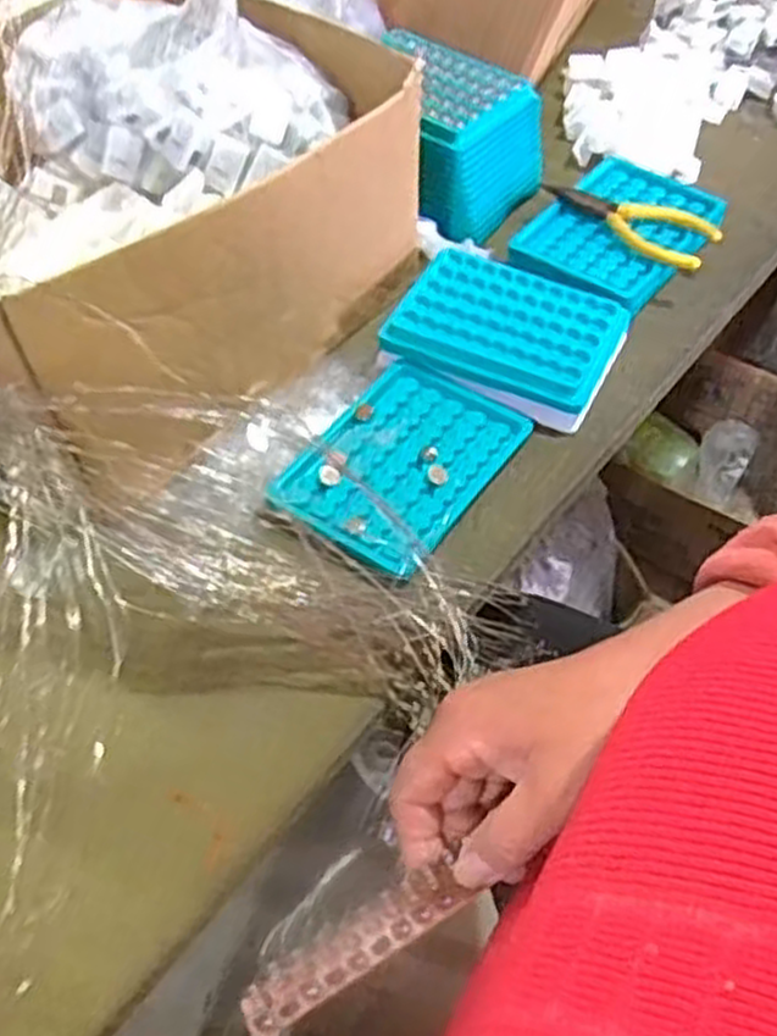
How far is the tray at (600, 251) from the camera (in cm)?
63.3
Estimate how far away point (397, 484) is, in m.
0.52
